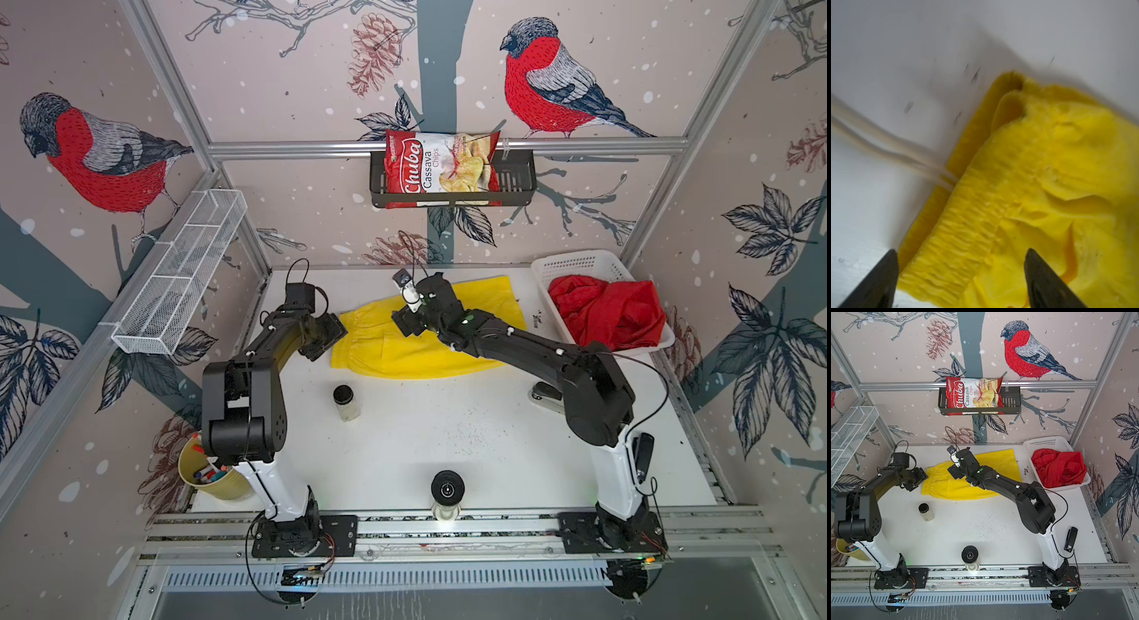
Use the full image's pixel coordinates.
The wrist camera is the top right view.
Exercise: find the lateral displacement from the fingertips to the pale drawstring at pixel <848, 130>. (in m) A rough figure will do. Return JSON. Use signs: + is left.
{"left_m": 0.07}
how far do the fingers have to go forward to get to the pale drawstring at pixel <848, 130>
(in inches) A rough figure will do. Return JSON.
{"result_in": 2}
